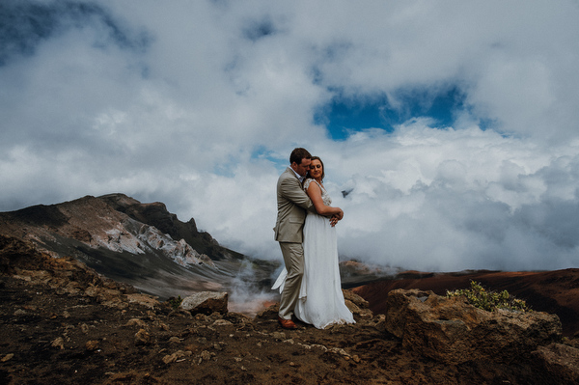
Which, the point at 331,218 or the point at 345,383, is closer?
the point at 345,383

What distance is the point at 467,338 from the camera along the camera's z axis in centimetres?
408

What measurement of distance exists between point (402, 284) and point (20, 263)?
37.5 m

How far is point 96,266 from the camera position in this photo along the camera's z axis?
55.5m

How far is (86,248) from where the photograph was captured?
56969mm

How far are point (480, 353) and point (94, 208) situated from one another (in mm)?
80574

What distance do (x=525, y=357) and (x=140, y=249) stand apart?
3182 inches

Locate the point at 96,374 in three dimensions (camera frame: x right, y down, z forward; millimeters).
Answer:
(-2067, 1958, 3270)

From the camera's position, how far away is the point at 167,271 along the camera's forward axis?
76.3 m

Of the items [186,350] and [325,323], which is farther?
[325,323]

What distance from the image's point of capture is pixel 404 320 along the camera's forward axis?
4.84 metres

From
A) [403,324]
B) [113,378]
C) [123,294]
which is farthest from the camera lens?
[123,294]

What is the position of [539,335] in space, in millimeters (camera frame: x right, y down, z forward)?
(3405, 1942, 4141)

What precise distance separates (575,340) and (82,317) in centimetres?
802

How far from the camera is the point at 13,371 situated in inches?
125

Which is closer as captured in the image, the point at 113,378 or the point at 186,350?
the point at 113,378

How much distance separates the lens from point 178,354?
3.76 m

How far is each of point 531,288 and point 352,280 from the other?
56010 millimetres

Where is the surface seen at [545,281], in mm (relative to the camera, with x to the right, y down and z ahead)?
(10713, 3712, 12734)

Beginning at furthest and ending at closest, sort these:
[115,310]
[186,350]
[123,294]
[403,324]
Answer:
[123,294] → [115,310] → [403,324] → [186,350]

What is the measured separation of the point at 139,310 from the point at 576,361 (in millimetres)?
6917

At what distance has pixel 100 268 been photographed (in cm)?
5600

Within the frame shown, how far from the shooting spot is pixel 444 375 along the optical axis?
146 inches
